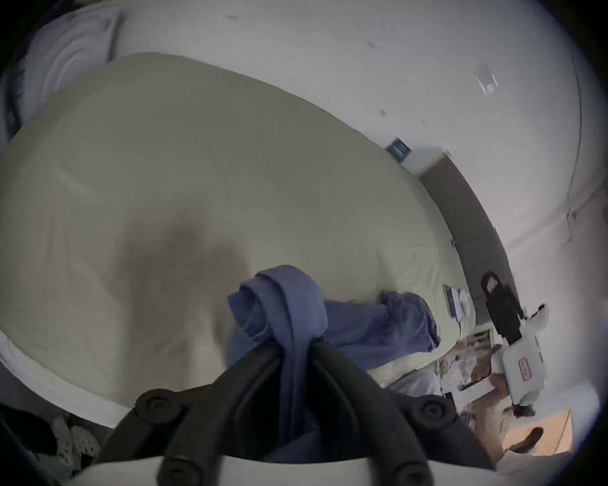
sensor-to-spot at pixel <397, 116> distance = 36.4 in
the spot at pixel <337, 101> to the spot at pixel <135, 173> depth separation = 25.3 in
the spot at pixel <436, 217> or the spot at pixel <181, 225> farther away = the spot at pixel <436, 217>
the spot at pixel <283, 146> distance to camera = 18.1 in
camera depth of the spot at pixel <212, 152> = 12.8 in
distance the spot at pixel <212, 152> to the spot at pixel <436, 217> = 44.7 in
